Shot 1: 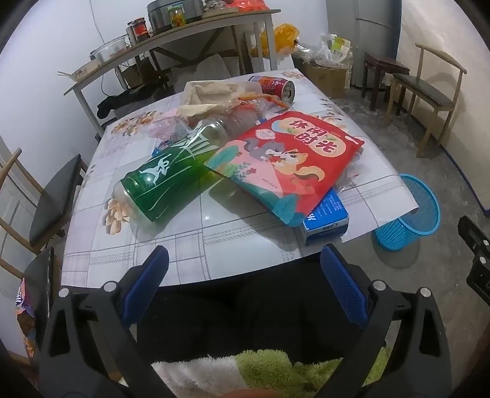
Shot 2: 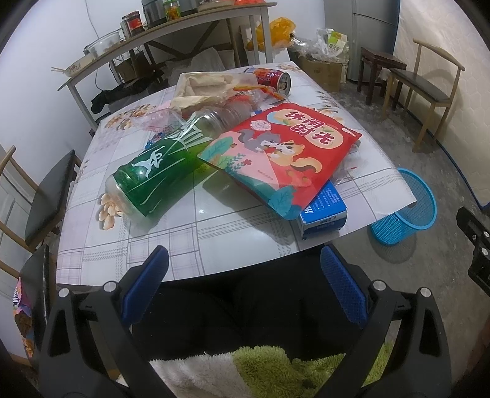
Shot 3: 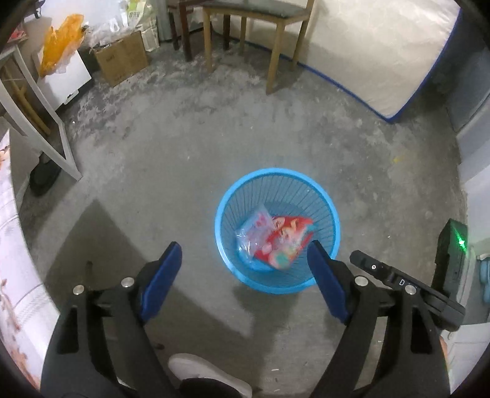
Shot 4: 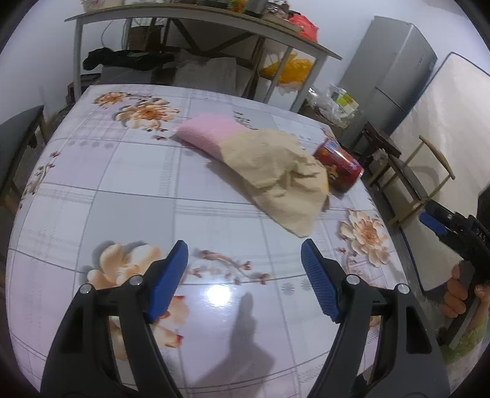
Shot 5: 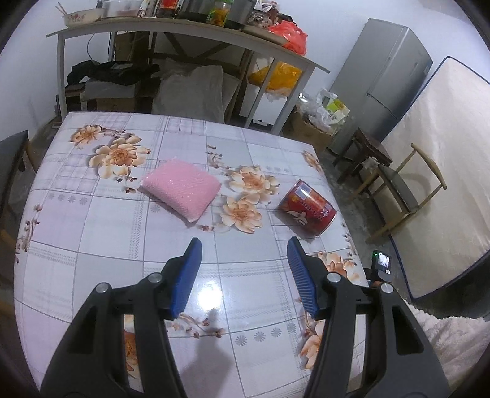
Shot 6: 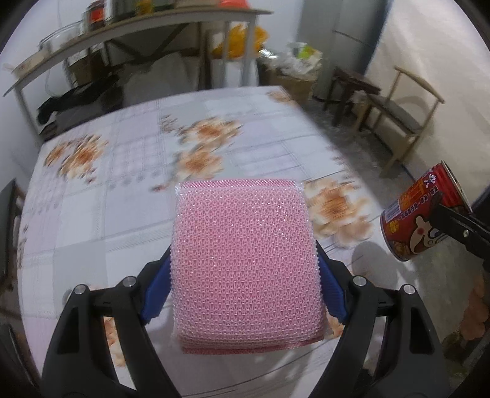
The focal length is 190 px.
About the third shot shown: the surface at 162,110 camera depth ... 720 mm.
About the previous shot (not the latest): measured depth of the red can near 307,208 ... 301 mm.
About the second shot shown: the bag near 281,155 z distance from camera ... 192 mm.
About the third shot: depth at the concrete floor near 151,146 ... 651 mm.
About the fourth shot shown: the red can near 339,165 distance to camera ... 291 mm.
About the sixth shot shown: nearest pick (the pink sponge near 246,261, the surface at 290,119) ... The pink sponge near 246,261.
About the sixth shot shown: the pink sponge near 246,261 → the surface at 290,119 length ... 357 mm.
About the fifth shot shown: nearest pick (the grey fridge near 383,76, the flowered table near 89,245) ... The flowered table.
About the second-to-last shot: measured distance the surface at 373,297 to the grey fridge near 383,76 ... 1879 mm.
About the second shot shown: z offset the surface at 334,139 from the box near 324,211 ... 45 mm.
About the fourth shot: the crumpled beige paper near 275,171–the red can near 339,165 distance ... 142 mm.
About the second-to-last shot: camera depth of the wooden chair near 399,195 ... 888 mm.
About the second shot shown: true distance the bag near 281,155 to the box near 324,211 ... 72 mm.
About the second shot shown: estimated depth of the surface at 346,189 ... 204 mm.
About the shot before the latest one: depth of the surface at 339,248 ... 338 mm.
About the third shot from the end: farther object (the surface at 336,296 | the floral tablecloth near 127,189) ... The floral tablecloth near 127,189.
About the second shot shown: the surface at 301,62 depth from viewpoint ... 1254 mm.
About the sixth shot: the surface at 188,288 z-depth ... 79 mm.
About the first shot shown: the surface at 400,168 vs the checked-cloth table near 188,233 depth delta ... 563 mm.
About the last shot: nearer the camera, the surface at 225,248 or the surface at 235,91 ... The surface at 225,248.
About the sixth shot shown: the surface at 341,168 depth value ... 292 mm.
